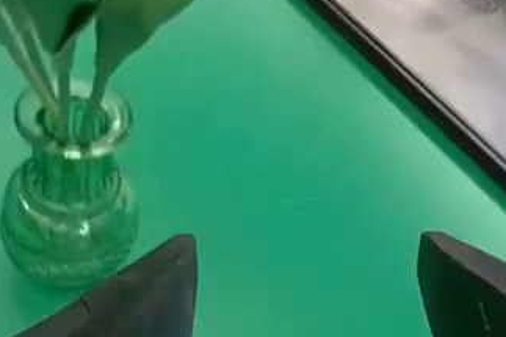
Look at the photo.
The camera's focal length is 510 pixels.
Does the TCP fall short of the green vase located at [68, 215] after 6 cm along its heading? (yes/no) Yes
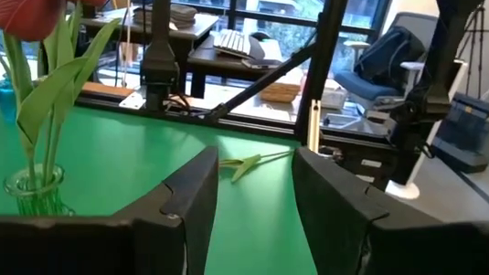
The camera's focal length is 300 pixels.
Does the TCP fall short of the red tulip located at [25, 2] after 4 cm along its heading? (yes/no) Yes
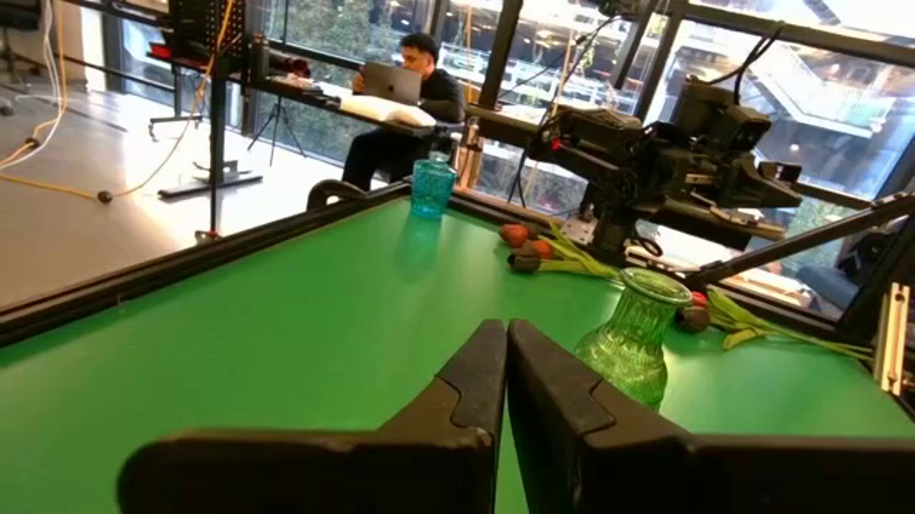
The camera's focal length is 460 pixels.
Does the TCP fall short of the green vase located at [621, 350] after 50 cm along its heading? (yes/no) No
